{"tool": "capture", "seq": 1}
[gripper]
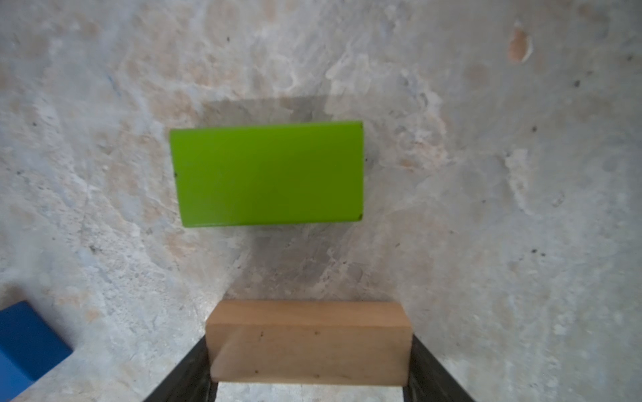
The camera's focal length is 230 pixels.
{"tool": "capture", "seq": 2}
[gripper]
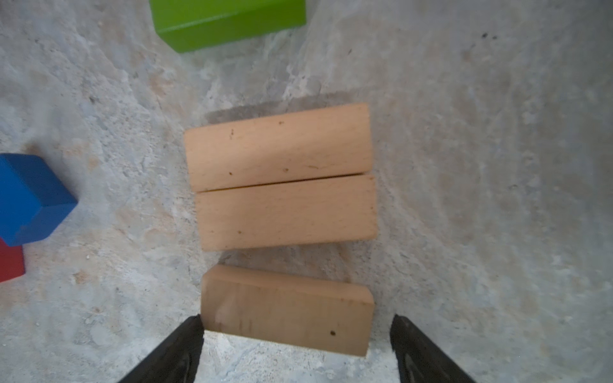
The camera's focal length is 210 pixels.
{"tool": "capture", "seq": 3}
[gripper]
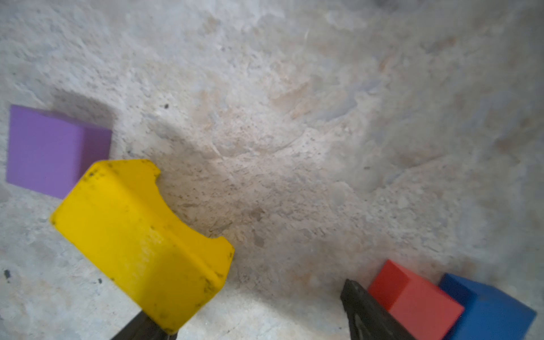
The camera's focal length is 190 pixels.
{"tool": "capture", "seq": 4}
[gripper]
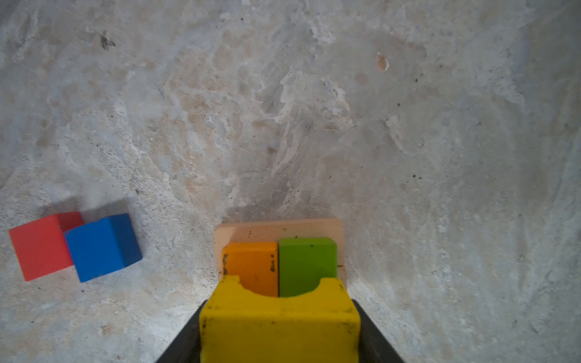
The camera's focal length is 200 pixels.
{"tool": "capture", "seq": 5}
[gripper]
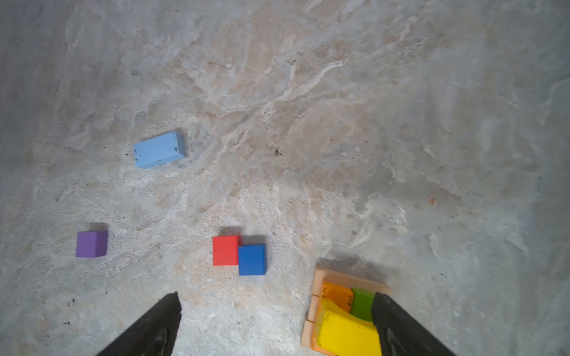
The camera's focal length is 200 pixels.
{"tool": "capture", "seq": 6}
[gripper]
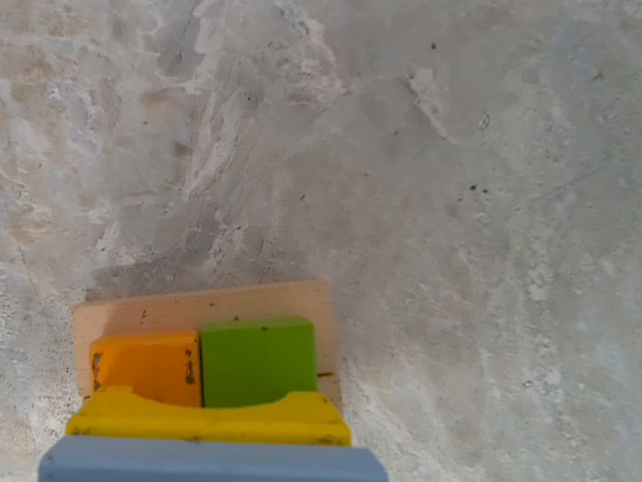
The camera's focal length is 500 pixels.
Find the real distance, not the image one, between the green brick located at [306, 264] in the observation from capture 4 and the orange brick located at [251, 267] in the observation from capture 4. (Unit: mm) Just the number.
28
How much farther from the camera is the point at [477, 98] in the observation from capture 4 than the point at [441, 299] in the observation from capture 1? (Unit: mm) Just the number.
35
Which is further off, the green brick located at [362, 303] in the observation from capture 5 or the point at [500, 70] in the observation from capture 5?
point at [500, 70] in the observation from capture 5
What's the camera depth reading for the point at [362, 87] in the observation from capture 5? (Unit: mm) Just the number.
237
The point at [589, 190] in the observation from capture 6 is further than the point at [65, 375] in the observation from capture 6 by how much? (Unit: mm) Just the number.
36
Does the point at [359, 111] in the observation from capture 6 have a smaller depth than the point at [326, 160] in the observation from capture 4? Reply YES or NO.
NO.
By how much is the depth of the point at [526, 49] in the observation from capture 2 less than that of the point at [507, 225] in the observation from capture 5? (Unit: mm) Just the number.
115
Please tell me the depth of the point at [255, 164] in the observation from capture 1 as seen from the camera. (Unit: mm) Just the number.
71
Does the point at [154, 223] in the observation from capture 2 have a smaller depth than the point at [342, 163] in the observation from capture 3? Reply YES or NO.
NO.
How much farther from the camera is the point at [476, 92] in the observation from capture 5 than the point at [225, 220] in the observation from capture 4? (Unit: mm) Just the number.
87
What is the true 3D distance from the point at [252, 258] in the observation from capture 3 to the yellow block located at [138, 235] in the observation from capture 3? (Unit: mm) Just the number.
52
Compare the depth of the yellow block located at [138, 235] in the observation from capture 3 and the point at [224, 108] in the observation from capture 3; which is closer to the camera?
yellow block located at [138, 235] in the observation from capture 3
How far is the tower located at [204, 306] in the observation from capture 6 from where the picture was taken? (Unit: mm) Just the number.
142
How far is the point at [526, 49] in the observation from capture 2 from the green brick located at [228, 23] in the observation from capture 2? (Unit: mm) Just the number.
120
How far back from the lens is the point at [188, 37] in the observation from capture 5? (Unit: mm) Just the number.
279
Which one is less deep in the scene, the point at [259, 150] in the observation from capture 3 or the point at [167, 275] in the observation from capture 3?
point at [167, 275] in the observation from capture 3
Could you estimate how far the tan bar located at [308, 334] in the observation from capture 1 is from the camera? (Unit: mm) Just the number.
82
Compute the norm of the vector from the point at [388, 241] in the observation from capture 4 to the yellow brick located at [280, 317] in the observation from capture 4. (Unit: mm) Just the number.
93
